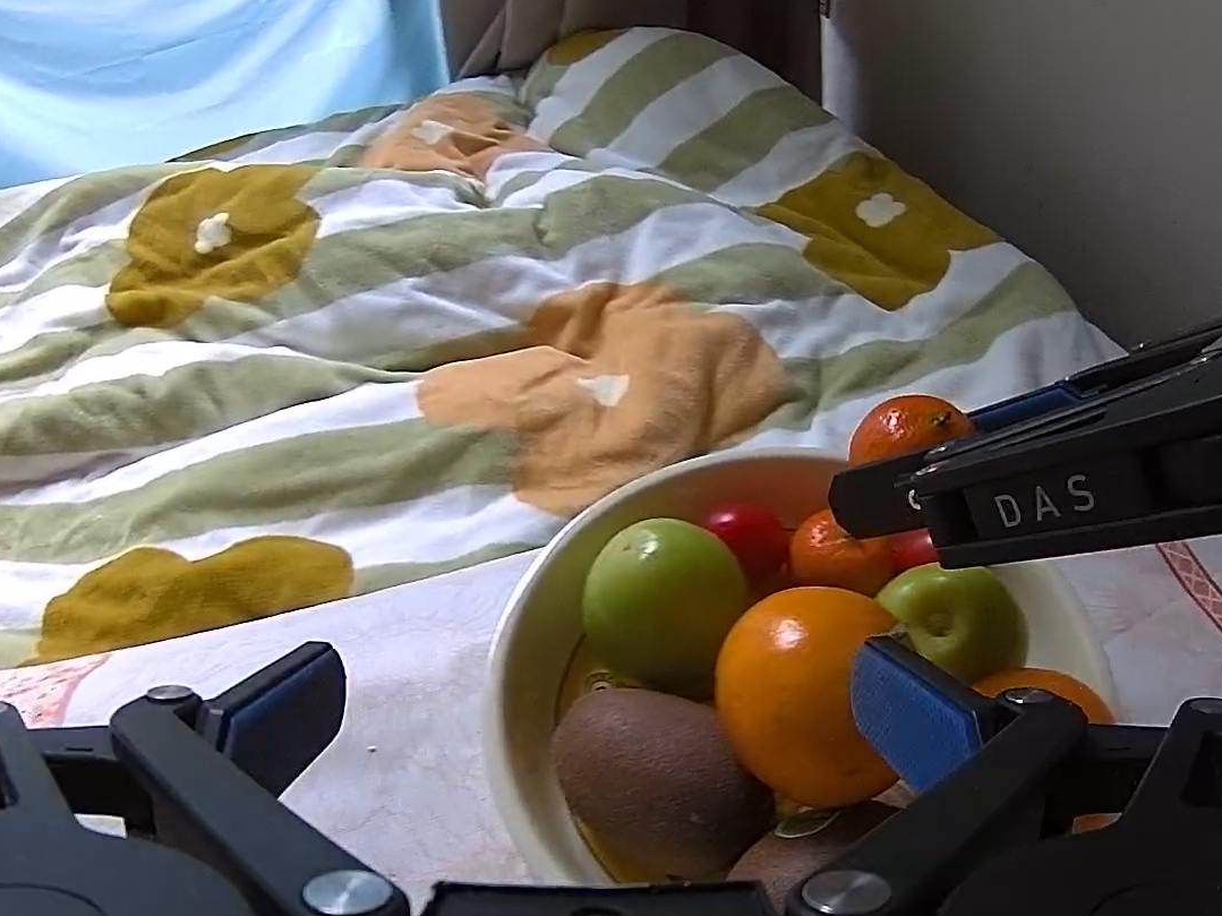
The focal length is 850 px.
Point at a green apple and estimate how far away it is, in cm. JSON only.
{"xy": [664, 600], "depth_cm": 25.1}
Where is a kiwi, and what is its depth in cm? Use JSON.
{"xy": [644, 763], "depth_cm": 22.1}
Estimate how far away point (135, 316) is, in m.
0.767
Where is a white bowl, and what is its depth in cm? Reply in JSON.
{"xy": [538, 631], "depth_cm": 27.0}
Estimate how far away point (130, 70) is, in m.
1.125
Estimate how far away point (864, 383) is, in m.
0.653
